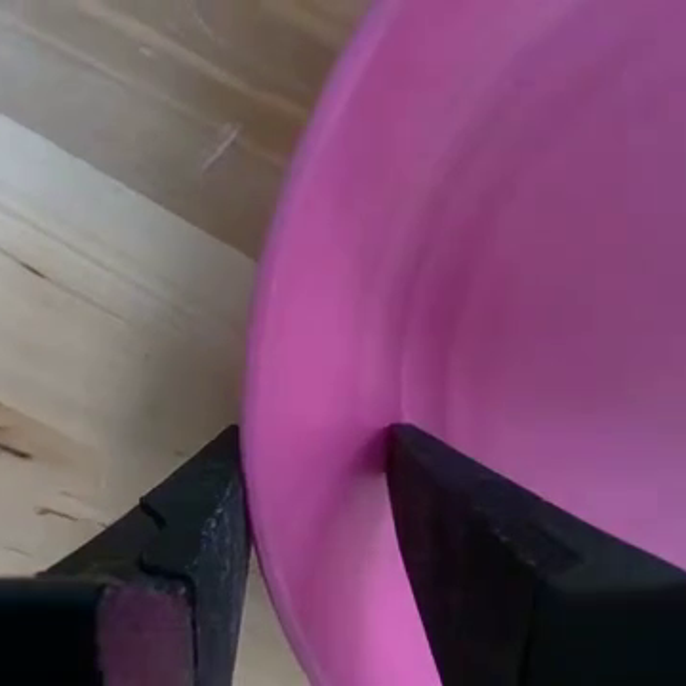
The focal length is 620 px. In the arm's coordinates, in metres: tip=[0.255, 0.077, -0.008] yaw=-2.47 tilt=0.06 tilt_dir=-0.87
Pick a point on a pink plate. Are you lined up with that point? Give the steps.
Pink plate: at (563, 286)
Where the gripper would land: (333, 449)
Gap right in the picture ≈ 0.039 m
Gap up in the picture ≈ 0.029 m
Picture right, in the arm's axes = (cos(yaw), sin(yaw)) = (cos(-2.47), sin(-2.47)) = (-0.783, -0.622)
Picture up, in the arm's axes = (-sin(yaw), cos(yaw)) = (0.622, -0.783)
Move = gap right × picture right + gap up × picture up = 0.039 × (-0.783, -0.622) + 0.029 × (0.622, -0.783) = (-0.012, -0.047) m
New position = tip + move = (0.255, 0.077) + (-0.012, -0.047) = (0.243, 0.030) m
Distance to move = √((-0.012)² + (-0.047)²) = 0.049 m
Lined up (within 0.02 m)? 0.049 ≥ 0.02, so no
